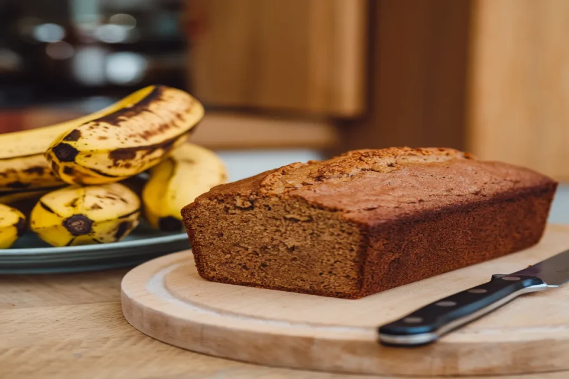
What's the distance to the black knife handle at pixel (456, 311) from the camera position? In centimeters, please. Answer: It's roughly 54.8 centimeters from the lens.
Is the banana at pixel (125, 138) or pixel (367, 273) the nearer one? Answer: Should be pixel (367, 273).
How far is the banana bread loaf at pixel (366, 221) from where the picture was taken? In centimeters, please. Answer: Depth: 60.9 centimeters.
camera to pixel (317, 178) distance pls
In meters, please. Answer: I'd estimate 0.658 meters.
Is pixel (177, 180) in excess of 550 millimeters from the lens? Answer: Yep.
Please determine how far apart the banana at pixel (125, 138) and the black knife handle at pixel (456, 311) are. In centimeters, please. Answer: 27.4 centimeters
